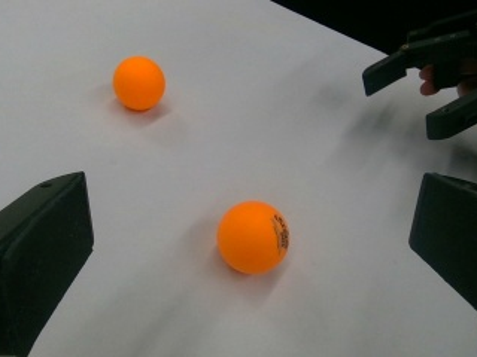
The printed ball measures 38 millimetres across.
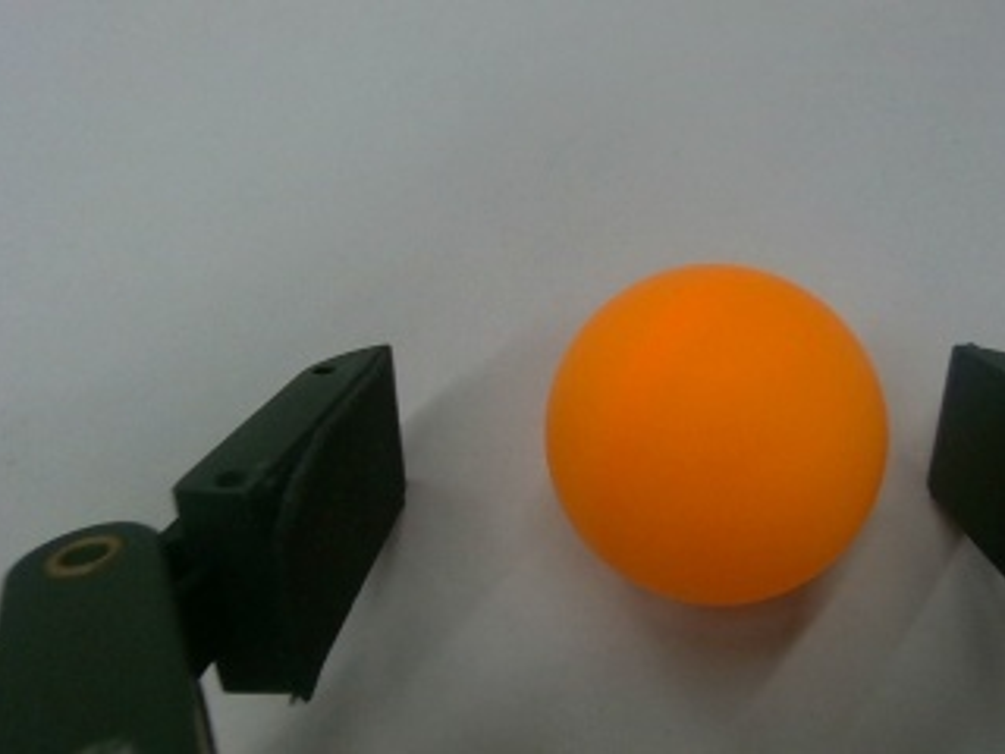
The orange ball measures 37 millimetres across.
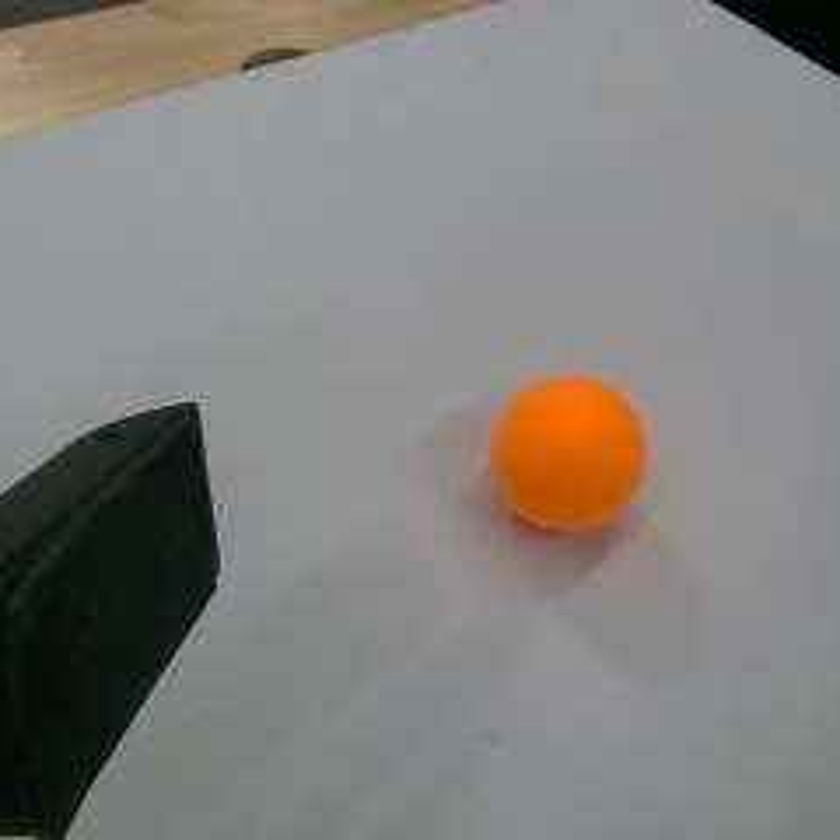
The ball measures 39 millimetres across.
